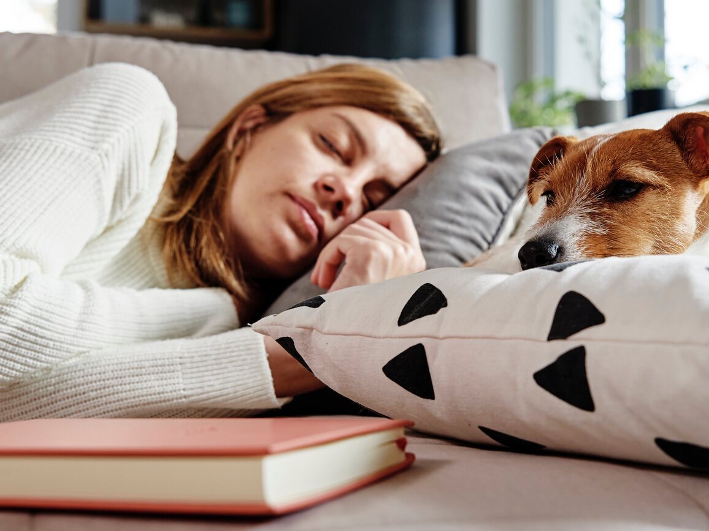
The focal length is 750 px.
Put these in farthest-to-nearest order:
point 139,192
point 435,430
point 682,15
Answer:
1. point 682,15
2. point 139,192
3. point 435,430

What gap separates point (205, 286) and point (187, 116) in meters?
0.50

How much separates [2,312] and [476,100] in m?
1.27

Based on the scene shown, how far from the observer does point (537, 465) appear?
0.55 m

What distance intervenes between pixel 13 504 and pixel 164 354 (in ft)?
1.56

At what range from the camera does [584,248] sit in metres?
0.84

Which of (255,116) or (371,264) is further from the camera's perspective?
(255,116)

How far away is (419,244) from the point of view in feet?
3.91

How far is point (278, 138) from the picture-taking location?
1.37 meters

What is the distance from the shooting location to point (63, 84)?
1221 mm

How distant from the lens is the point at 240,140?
147 centimetres

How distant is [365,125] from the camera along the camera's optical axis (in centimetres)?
138

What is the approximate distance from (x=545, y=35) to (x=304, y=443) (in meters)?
3.71

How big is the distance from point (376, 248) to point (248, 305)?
414 mm

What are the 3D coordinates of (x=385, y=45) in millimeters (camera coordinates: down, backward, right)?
(-1118, -3789, 157)

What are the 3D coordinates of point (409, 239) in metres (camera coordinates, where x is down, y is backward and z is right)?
(-0.04, -1.14, 0.08)

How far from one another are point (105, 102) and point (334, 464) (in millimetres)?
853

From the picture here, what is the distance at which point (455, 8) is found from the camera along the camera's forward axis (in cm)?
398

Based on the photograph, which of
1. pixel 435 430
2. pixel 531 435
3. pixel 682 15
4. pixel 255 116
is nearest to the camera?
pixel 531 435

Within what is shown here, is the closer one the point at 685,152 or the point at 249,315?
the point at 685,152

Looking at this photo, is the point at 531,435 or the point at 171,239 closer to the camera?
the point at 531,435

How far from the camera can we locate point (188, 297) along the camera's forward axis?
3.88ft

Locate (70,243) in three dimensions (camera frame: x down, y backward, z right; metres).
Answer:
(-0.03, -1.06, -0.40)
